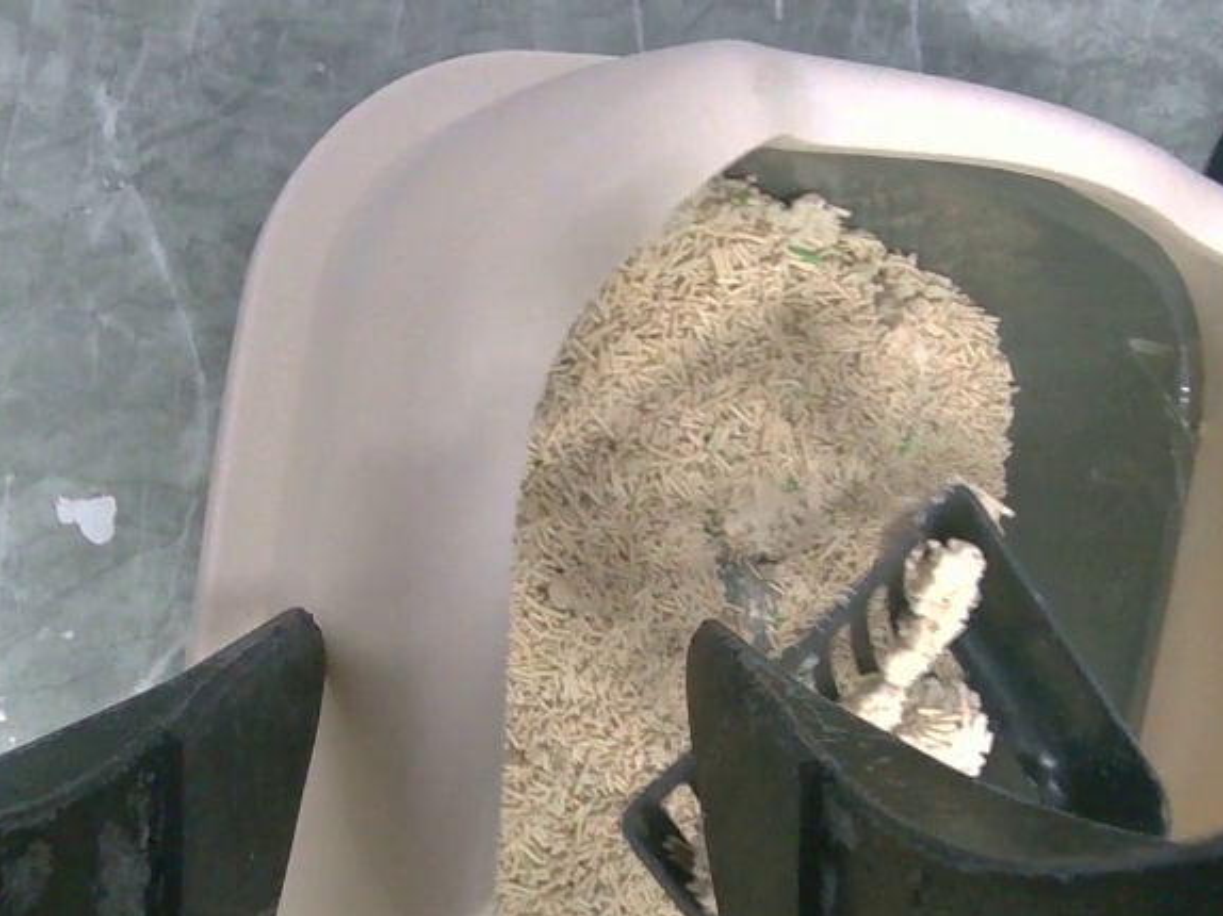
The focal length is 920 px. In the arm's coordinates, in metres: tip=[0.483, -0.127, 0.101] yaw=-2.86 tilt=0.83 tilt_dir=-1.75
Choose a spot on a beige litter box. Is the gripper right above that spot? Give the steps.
Beige litter box: pixel (1217, 335)
Where the gripper would land: (359, 533)
Error right in the image ≈ 0.209 m
Error up in the image ≈ 0.051 m
Image right, in the arm's axes = (cos(yaw), sin(yaw)) = (cos(-2.86), sin(-2.86)) = (-0.961, -0.278)
Image up, in the arm's axes = (-sin(yaw), cos(yaw)) = (0.278, -0.961)
Move = error right · image right + error up · image up = 0.209 · (-0.961, -0.278) + 0.051 · (0.278, -0.961) = (-0.187, -0.107) m
Goal = tip + move = (0.483, -0.127) + (-0.187, -0.107) = (0.296, -0.234) m
Length of the move = √((-0.187)² + (-0.107)²) = 0.215 m
Lined up (within 0.02 m)? 0.215 ≥ 0.02, so no
